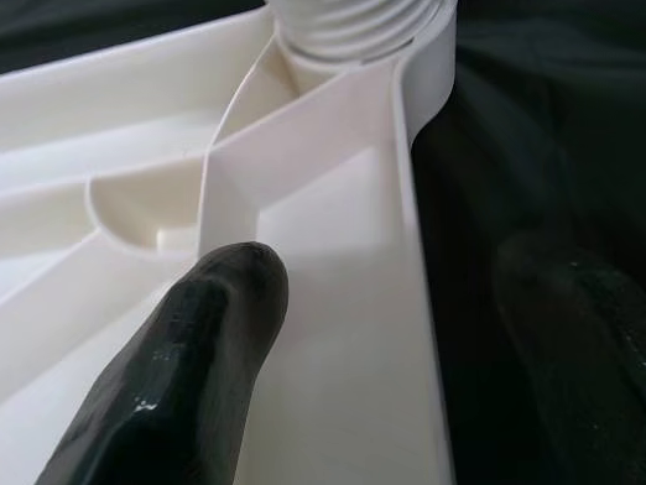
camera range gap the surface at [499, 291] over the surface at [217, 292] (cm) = 2.2
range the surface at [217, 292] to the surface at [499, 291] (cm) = 5.4
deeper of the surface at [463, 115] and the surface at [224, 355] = surface at [463, 115]
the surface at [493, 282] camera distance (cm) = 10.7
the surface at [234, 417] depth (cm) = 7.0
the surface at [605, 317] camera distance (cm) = 6.4
